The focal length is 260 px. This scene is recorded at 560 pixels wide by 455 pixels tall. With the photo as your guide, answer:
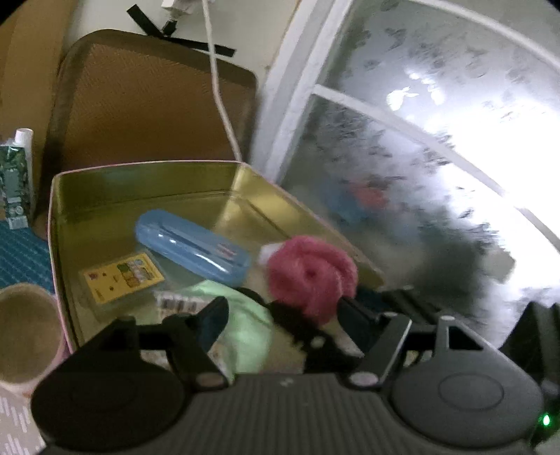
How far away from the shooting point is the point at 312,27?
1.298ft

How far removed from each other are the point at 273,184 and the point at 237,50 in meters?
0.28

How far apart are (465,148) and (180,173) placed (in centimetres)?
43.6

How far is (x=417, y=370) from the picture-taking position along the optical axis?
0.187 feet

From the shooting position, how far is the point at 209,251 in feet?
0.90

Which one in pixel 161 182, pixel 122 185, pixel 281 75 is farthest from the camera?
pixel 281 75

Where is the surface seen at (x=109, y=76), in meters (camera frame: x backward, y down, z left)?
(-0.242, -0.222, 0.245)

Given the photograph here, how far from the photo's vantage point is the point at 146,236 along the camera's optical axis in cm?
26.5

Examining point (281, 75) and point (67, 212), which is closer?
point (67, 212)

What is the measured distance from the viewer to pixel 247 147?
0.52 meters

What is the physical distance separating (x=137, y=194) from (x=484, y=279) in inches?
21.60

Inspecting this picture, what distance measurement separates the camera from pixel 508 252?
297mm

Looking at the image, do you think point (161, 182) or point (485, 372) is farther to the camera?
point (161, 182)

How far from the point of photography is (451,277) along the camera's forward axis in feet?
1.22

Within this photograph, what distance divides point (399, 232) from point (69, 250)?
1.602 ft

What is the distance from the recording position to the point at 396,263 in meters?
0.44

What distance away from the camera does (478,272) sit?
33.8cm

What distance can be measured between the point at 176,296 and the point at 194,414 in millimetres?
173

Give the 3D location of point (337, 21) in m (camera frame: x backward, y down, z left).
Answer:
(-0.382, -0.437, -0.102)

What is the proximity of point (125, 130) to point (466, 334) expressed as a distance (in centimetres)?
43.0

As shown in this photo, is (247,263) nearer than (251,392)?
No

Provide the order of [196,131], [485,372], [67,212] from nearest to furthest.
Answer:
[485,372] → [67,212] → [196,131]

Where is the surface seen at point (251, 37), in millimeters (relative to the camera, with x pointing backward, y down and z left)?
(-380, -379, 68)
